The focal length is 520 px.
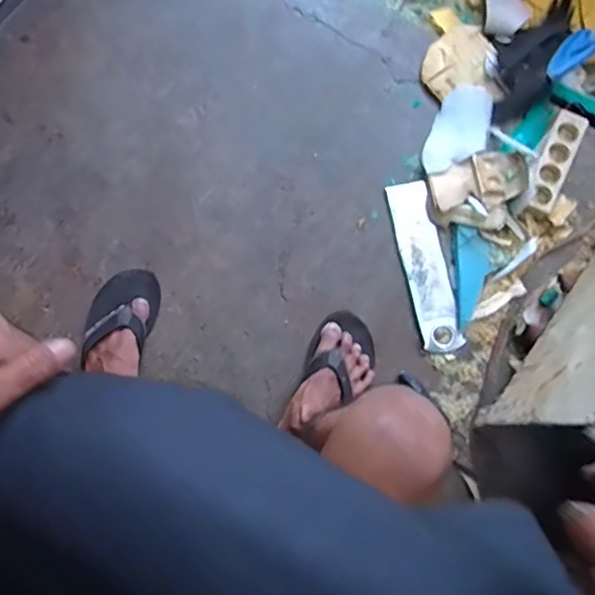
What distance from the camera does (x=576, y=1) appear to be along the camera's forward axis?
106.7 cm

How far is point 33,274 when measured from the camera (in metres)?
0.895

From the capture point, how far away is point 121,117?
96.1 cm

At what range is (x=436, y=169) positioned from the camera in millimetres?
942

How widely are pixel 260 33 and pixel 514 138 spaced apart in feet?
1.711

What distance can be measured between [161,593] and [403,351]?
2.004 ft

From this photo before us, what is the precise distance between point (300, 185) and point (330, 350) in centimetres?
31.7

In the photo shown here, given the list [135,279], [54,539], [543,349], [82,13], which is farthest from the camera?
[82,13]

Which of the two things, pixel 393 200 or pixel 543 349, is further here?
pixel 393 200

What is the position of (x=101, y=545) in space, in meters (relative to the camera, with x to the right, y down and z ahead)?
(-0.142, 0.180, 0.369)

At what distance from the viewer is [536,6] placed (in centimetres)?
108.4

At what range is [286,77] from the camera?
994mm

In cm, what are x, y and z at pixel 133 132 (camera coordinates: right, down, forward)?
(-30.8, -30.9, 95.7)

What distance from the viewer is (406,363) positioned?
2.917 ft

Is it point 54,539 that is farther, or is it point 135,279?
point 135,279

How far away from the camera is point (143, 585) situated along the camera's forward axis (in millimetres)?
361

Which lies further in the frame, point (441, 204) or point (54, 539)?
point (441, 204)

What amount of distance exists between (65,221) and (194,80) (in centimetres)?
35.7

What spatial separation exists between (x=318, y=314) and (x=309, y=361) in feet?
0.278

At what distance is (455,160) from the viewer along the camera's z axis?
94.2 cm

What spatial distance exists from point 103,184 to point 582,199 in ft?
2.841

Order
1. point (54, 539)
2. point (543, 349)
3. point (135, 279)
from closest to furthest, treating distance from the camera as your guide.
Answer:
point (54, 539) → point (543, 349) → point (135, 279)

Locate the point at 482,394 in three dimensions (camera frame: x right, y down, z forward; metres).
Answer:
(0.317, 0.167, 0.905)
